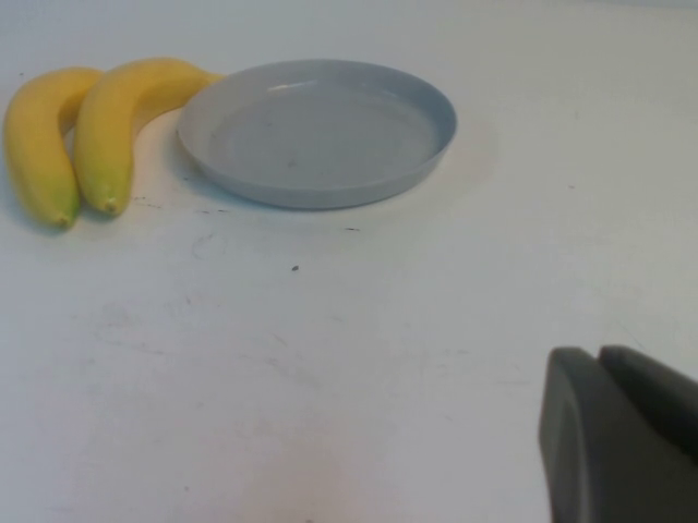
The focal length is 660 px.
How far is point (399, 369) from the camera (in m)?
0.307
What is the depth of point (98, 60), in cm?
57.1
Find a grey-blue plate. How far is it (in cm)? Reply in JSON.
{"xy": [316, 131], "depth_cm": 46.7}
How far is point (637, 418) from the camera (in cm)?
9.1
